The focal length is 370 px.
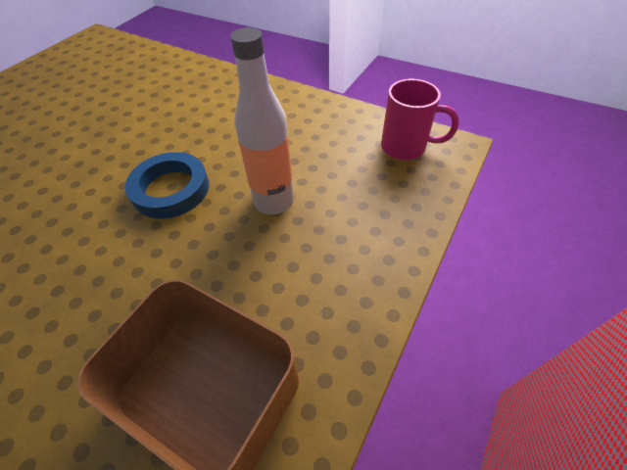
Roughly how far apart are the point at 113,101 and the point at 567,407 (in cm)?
111.6

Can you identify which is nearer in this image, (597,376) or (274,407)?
(274,407)

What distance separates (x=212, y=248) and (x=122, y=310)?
12.7cm

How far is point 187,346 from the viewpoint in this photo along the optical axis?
40.2cm

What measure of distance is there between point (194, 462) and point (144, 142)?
497 millimetres

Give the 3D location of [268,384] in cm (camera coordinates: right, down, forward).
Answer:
(-4.6, 15.3, 37.5)

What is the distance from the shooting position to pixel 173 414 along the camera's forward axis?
36.0 centimetres

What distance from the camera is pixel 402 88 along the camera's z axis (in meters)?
0.553

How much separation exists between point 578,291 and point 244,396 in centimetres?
158.9

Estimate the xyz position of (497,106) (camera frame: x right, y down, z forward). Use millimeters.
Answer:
(1124, -788, 2239)

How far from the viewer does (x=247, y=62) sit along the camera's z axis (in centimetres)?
35.7

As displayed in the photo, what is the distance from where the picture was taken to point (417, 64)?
8.396 feet

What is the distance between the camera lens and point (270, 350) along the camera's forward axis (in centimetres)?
38.4

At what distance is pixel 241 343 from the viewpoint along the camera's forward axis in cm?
40.2

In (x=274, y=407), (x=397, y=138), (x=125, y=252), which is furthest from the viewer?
(x=397, y=138)

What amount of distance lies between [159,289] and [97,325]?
12.1 centimetres

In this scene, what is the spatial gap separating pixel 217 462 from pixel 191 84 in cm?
65.8

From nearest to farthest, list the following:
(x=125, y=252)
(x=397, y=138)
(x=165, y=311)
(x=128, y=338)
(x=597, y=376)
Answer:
(x=128, y=338)
(x=165, y=311)
(x=125, y=252)
(x=397, y=138)
(x=597, y=376)

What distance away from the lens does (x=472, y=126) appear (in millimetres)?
2125

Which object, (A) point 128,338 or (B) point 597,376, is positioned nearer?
(A) point 128,338

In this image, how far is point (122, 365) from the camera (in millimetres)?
363

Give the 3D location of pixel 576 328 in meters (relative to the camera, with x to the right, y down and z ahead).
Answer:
(0.994, 0.353, 1.383)
